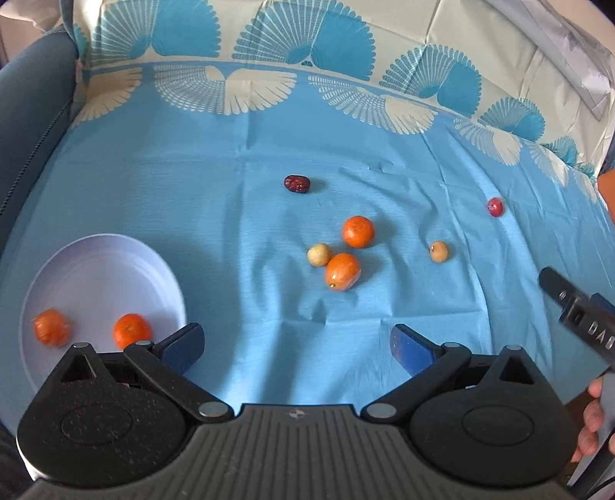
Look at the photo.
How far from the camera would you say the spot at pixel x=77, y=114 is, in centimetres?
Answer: The camera is 36.0 centimetres from the spot at pixel x=77, y=114.
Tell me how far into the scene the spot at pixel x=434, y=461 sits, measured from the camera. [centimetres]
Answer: 4.1 centimetres from the camera.
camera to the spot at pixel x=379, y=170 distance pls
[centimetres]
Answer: Approximately 39.4 centimetres.
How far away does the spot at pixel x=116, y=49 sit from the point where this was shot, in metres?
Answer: It's about 0.339 metres away.
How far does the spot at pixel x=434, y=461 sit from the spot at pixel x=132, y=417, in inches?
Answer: I get 2.6 inches.
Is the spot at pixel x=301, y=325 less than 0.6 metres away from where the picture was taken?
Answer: yes
